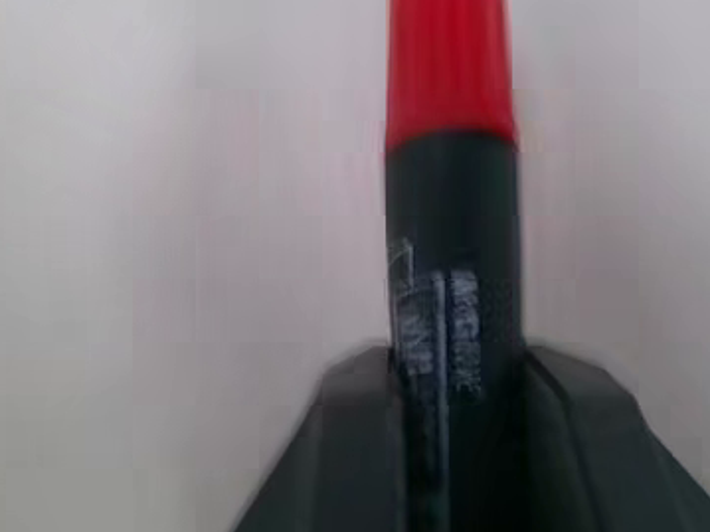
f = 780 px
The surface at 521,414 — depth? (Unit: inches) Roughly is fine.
The camera is 3 in from the surface at 521,414.
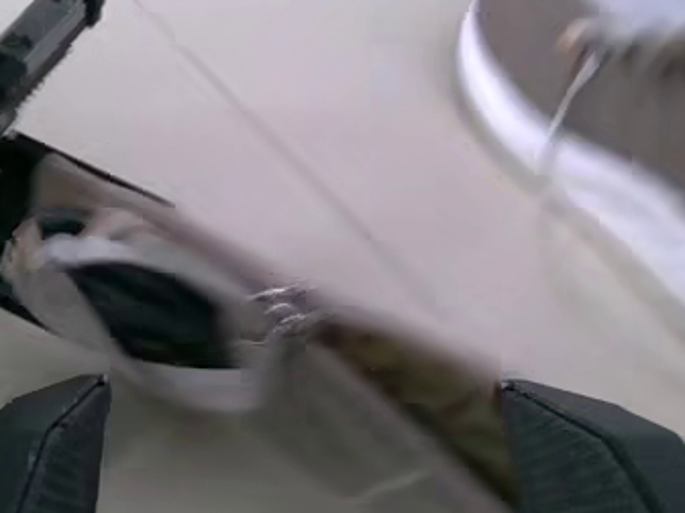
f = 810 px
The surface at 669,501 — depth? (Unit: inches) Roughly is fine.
The camera is 3 in from the surface at 669,501.
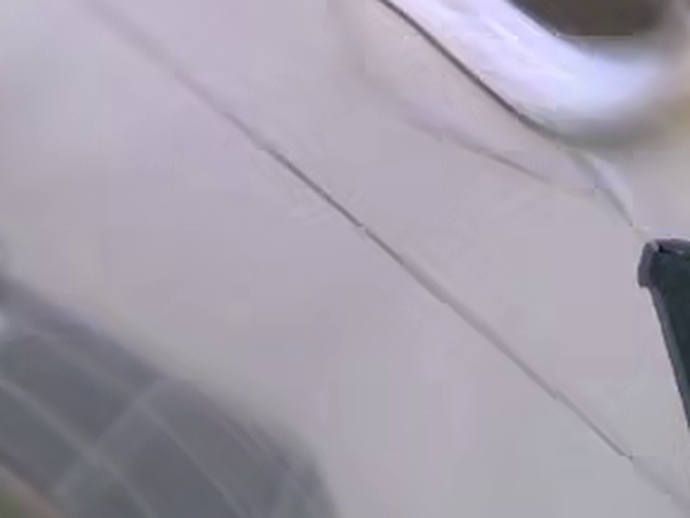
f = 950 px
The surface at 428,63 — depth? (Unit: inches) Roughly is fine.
The camera is 17 in from the surface at 428,63.
